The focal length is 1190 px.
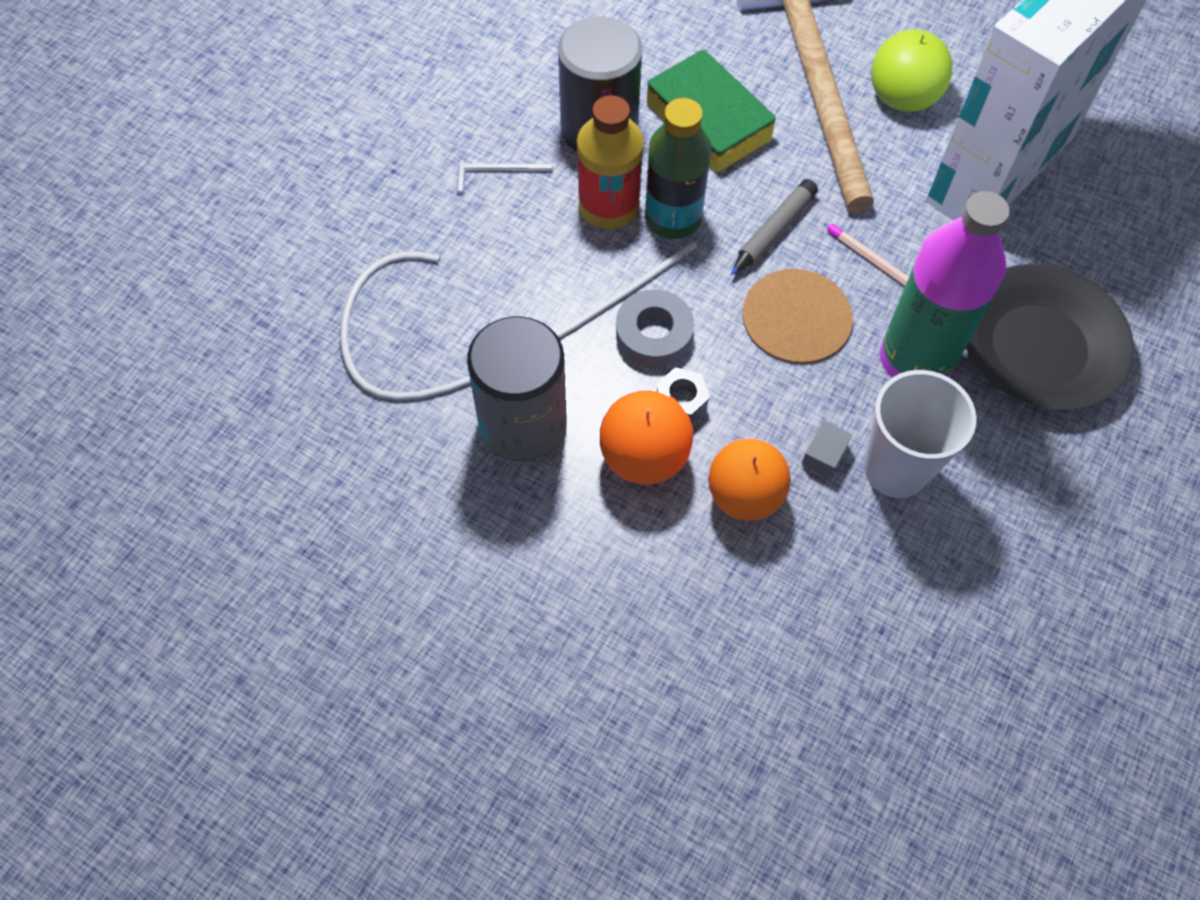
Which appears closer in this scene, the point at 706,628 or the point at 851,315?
the point at 706,628

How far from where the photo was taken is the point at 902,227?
1.08 m

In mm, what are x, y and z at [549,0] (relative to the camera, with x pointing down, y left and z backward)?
(-456, 51, -1205)

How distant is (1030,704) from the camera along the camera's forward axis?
884 mm

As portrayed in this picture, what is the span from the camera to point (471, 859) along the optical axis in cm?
83.2

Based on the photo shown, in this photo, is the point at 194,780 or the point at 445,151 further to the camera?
the point at 445,151

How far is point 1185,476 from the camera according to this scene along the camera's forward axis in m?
0.97

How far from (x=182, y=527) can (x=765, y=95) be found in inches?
26.38

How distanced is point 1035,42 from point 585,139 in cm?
36.0

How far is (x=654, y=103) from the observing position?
112.8 cm

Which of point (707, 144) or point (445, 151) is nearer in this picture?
point (707, 144)

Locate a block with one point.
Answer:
[826,449]

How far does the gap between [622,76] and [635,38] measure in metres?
0.04

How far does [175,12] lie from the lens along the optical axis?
3.916ft

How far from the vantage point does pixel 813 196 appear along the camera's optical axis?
3.552ft

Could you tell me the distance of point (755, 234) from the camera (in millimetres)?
1056

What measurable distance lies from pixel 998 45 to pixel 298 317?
0.61 meters

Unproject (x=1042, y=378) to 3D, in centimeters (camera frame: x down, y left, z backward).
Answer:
(-6.1, -37.5, -100.6)
